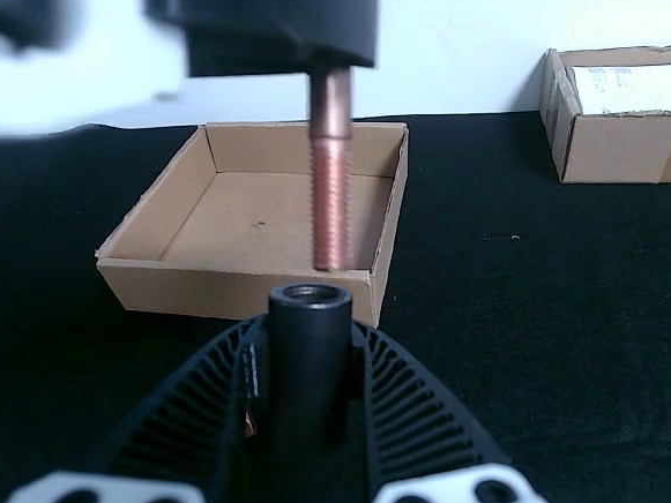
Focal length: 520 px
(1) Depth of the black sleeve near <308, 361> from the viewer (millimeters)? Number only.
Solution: 116
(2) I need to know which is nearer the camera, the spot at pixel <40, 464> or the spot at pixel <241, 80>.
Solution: spot at pixel <40, 464>
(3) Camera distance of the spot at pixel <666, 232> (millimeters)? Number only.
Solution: 317
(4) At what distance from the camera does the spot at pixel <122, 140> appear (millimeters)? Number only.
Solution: 483
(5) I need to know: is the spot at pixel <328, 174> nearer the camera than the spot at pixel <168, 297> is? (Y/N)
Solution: Y
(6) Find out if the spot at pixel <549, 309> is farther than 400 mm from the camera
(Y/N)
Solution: N
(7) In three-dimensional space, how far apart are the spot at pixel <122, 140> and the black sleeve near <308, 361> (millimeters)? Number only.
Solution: 432
